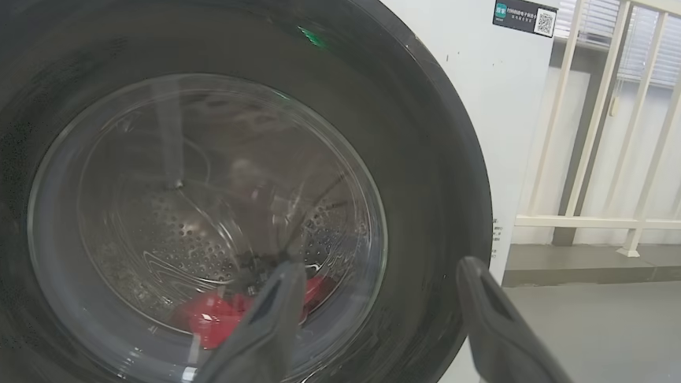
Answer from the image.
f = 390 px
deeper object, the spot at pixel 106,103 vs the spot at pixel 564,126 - the spot at pixel 564,126
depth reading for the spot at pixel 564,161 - 150.5 cm
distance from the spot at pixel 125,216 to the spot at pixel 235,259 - 11.6 cm
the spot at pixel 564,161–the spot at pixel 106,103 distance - 162.0 cm
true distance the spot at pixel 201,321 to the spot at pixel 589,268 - 151.2 cm
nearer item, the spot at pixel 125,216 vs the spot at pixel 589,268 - the spot at pixel 125,216
